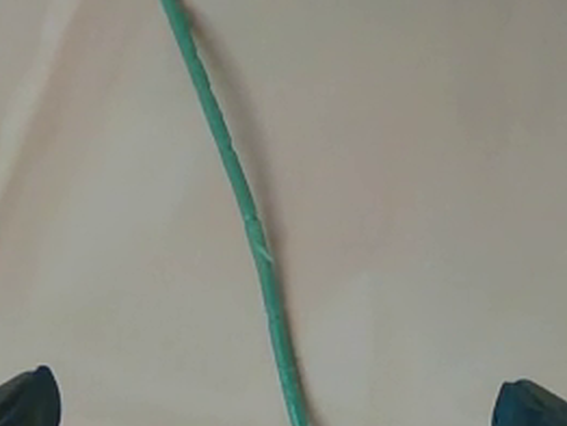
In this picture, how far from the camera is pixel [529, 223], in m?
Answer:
0.222 meters
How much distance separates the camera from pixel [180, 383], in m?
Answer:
0.298 meters
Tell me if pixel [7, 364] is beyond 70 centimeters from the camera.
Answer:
no
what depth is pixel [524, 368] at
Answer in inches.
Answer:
8.9 inches
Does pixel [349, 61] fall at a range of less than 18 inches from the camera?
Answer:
yes
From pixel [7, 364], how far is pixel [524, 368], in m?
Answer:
0.221 meters
